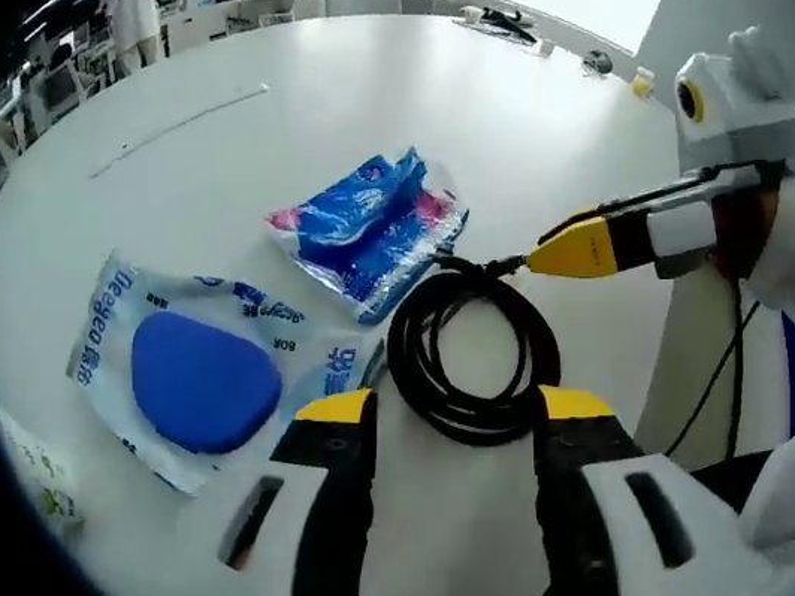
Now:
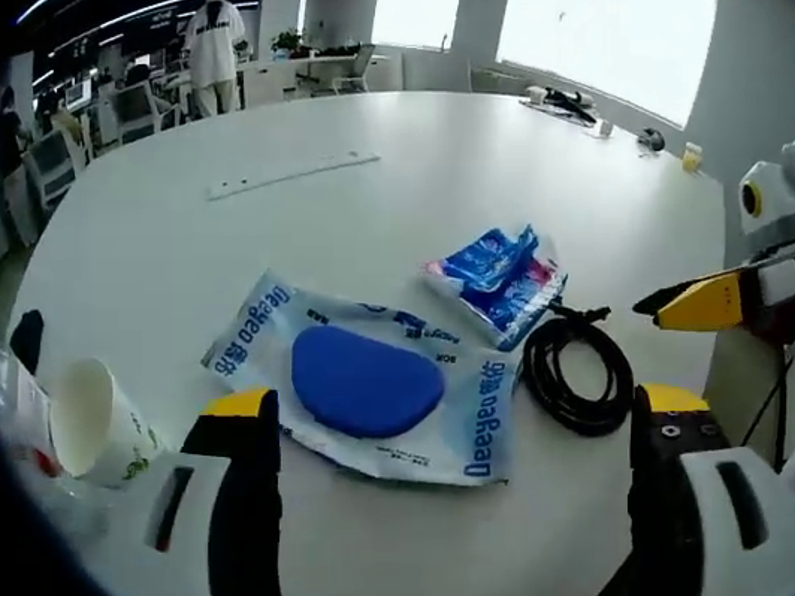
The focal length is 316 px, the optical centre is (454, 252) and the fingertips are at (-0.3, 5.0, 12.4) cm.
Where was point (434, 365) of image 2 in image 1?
[269, 355]
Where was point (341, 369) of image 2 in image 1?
[173, 368]
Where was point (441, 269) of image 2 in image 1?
[295, 218]
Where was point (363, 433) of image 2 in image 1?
[199, 448]
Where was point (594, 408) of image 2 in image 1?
[489, 408]
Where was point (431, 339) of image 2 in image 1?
[268, 319]
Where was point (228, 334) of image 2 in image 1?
[82, 336]
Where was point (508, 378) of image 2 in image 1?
[358, 373]
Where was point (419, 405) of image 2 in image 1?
[252, 411]
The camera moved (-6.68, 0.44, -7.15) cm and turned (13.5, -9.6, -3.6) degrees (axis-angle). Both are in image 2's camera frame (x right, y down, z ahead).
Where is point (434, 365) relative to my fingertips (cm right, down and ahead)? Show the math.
In image 1: (269, 355)
Lens distortion: too large to triangulate
Depth ≈ 21.2 cm
Right of the camera ≈ -1.5 cm
Down from the camera ≈ 8.0 cm
Offset = (right, down, depth) - fingertips = (-1.5, 8.0, 21.2) - (-0.3, 5.0, 12.4) = (-1.2, 3.0, 8.8) cm
Between the fingers? no
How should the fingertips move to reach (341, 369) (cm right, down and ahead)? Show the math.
In image 1: (173, 368)
Lens distortion: too large to triangulate
Depth ≈ 19.4 cm
Right of the camera ≈ -7.7 cm
Down from the camera ≈ 8.0 cm
Offset = (right, down, depth) - fingertips = (-7.7, 8.0, 19.4) - (-0.3, 5.0, 12.4) = (-7.4, 3.0, 7.0) cm
Between the fingers? no
